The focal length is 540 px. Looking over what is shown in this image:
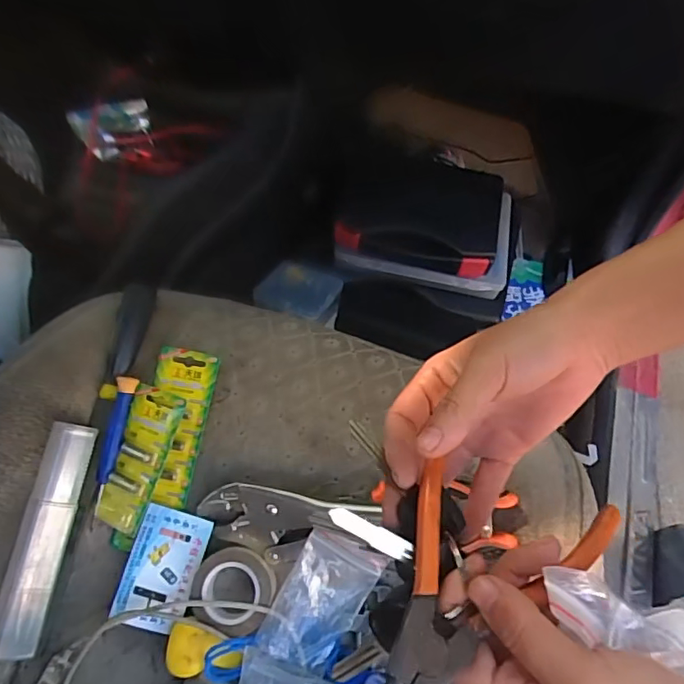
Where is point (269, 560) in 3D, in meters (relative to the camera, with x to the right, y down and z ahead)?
(-0.057, 0.172, 0.425)

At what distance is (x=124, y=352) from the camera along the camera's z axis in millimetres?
468

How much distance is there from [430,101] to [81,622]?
81.3cm

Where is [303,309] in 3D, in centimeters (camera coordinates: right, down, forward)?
(-5.1, -4.4, 72.9)

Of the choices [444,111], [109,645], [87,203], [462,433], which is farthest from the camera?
[444,111]

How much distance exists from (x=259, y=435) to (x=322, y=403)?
0.06m

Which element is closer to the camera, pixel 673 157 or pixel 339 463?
pixel 339 463

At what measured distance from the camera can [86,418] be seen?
0.45 metres

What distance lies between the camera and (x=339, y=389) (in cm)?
46.9

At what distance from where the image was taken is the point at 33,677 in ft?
1.34

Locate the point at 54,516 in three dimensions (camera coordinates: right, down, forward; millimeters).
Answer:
(-216, 131, 406)

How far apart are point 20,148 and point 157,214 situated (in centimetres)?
16.0

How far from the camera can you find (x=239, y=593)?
43.4 centimetres

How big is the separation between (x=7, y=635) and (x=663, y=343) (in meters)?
0.47

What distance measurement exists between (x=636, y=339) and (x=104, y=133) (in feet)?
2.07

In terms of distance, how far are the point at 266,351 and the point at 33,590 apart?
25.0cm

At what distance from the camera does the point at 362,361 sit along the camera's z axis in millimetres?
487

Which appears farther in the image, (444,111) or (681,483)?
(681,483)

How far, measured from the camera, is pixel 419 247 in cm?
74.2

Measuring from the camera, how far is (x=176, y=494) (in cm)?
44.4

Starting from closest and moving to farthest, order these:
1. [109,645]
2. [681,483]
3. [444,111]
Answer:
[109,645]
[444,111]
[681,483]

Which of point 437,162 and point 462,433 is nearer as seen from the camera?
point 462,433

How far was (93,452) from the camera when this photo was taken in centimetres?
43.4
